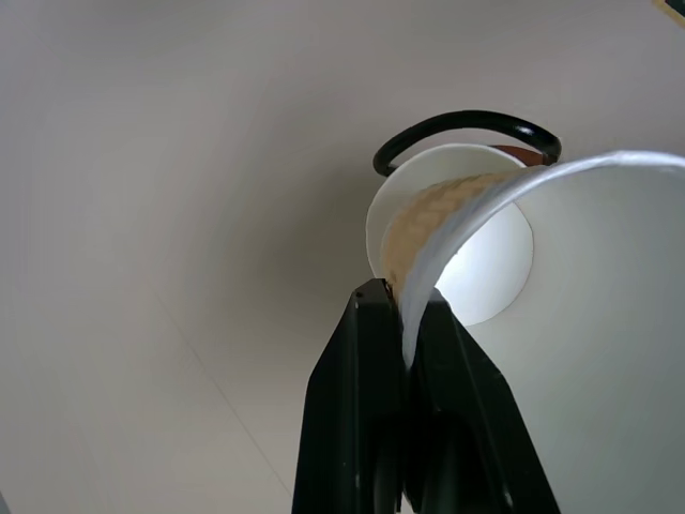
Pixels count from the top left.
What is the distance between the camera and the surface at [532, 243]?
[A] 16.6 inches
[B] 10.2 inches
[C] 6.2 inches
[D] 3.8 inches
[C] 6.2 inches
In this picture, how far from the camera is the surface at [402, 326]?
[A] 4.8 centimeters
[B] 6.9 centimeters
[B] 6.9 centimeters
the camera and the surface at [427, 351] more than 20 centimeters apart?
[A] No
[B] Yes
[A] No
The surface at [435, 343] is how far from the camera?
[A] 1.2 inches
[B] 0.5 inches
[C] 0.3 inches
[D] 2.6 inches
[D] 2.6 inches
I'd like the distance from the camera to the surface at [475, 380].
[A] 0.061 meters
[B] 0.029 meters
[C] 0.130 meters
[A] 0.061 meters
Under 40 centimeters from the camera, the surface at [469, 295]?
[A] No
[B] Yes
[B] Yes
